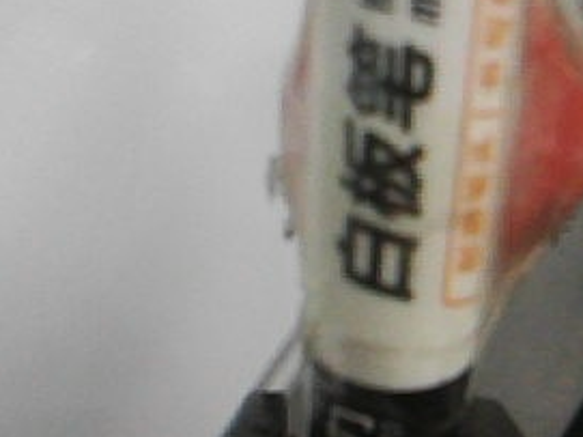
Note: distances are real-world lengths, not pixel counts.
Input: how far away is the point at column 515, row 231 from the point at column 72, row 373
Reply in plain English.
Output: Between the point at column 72, row 373 and the point at column 515, row 231, the distance is 9.3 inches.
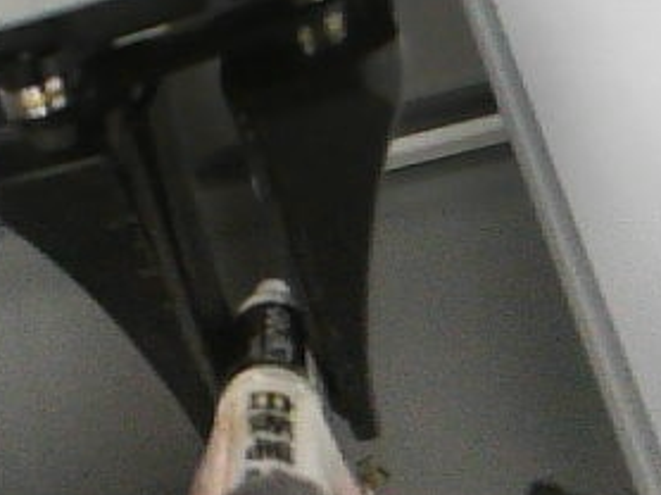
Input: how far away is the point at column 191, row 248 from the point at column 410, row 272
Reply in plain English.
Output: Between the point at column 410, row 272 and the point at column 191, row 248, the distance is 42.7 inches.
